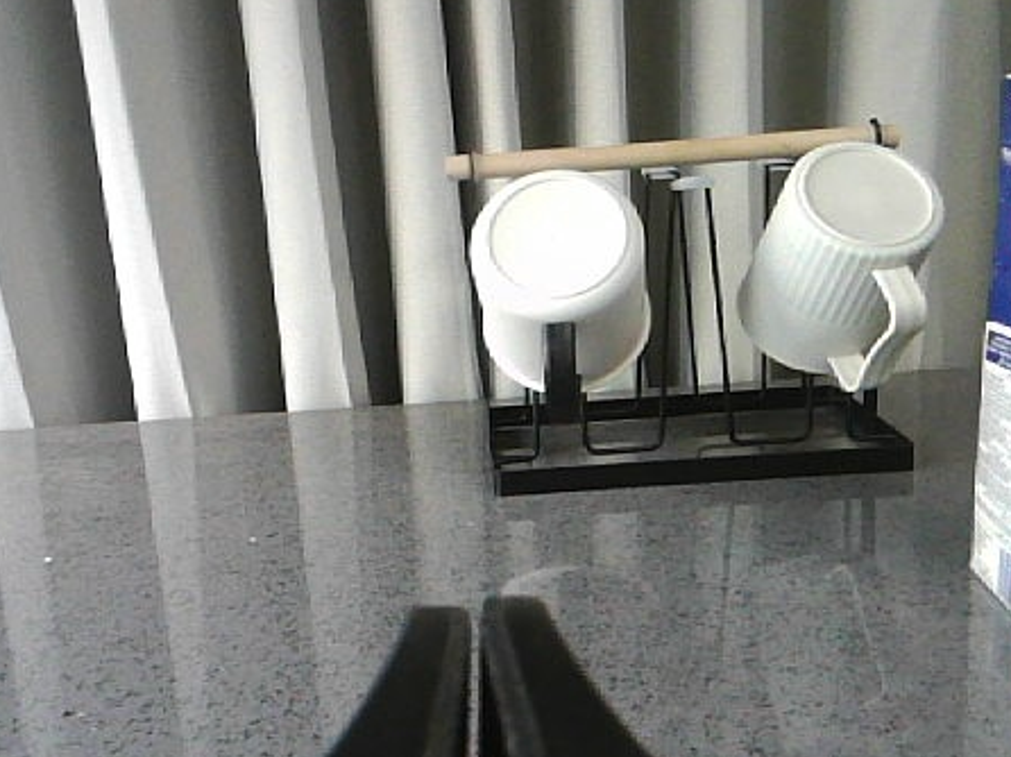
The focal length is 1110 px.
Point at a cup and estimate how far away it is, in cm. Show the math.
Location: (830, 300)
Edges: (804, 370), (895, 153)
Size in pixels = √((895 - 804)² + (370 - 153)²) = 235 px
Actual size ≈ 12.0 cm
Distance from the camera = focal length × actual size / size in pixels = 1110 × 12.0 / 235 = 56.7 cm
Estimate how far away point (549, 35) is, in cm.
73.7
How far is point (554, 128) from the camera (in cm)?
75.6
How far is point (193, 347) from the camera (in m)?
0.78
